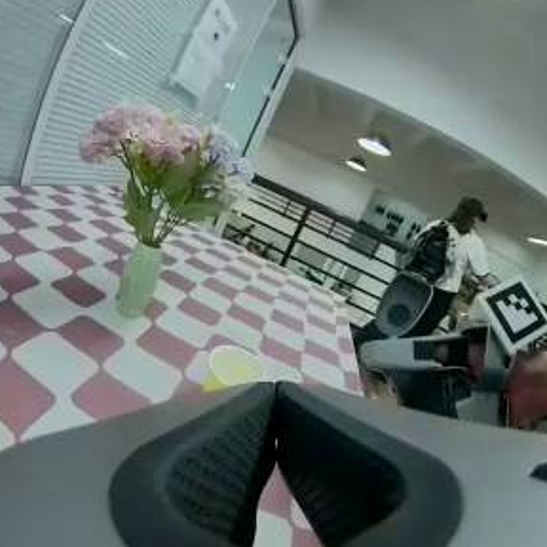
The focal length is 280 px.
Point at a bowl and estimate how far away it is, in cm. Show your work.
Pixel: (234, 365)
Opposite edges: (207, 368), (263, 368)
Size in the image = 263 - 207 = 56 px
Actual size ≈ 7.0 cm
Distance from the camera = focal length × actual size / size in the image = 280 × 7.0 / 56 = 35.0 cm
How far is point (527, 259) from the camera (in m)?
3.903
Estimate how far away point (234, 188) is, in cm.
40.6
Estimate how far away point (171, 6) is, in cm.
89.2
